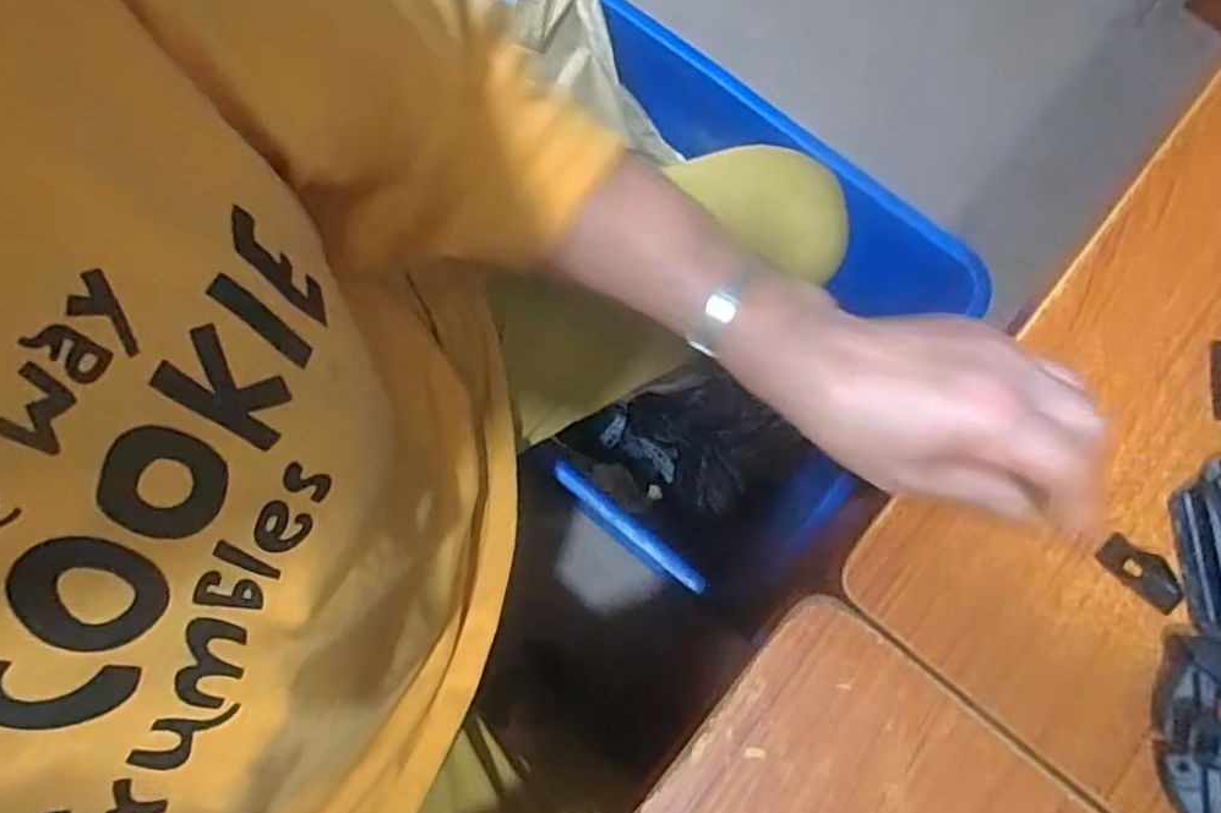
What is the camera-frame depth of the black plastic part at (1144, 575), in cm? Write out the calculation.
Opposite edges: (1103, 541), (1182, 603)
Actual size parallel to the image plane: about 4.9 cm
Size in the image = sqrt((1182 - 1103)^2 + (603 - 541)^2) = 100 px
Focal length: about 760 px
Depth = focal length * actual size / size in the image = 760 * 4.9 / 100 = 37.2 cm
